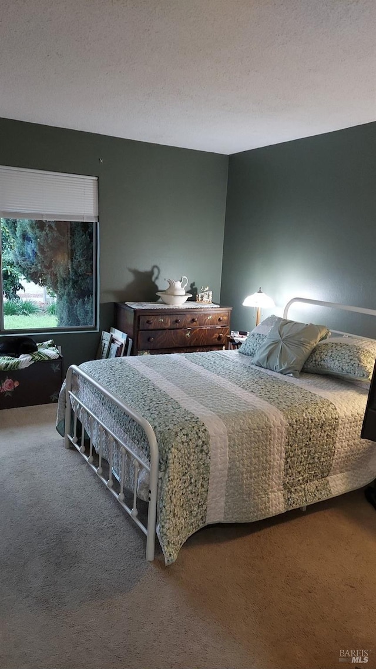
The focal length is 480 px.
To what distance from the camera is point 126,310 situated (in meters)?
4.48

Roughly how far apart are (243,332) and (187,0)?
3.22m

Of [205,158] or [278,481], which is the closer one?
[278,481]

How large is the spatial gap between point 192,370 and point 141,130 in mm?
2224

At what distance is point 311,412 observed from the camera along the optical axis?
103 inches

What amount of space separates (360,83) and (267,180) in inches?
74.2

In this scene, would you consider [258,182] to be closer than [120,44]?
No

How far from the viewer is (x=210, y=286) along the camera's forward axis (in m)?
5.25

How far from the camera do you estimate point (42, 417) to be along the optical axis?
392cm

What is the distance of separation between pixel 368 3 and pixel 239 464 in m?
2.02

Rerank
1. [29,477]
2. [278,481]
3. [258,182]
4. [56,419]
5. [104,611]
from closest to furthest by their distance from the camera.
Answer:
[104,611] → [278,481] → [29,477] → [56,419] → [258,182]

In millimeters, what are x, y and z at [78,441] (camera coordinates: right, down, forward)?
(-787, 765, 3418)

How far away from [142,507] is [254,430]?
0.79 m

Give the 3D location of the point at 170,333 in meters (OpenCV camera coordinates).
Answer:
(-0.17, -0.01, 4.49)

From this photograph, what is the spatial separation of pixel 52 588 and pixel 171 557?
20.8 inches

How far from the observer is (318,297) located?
3994mm

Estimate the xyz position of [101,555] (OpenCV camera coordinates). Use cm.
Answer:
(-41, 106, 229)

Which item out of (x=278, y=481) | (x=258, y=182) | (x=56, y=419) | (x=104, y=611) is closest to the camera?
(x=104, y=611)

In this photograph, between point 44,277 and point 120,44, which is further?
point 44,277

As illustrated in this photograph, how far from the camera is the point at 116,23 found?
2.04 metres

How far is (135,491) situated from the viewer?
2338 mm

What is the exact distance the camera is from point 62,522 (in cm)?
253

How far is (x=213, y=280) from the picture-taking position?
5258 millimetres
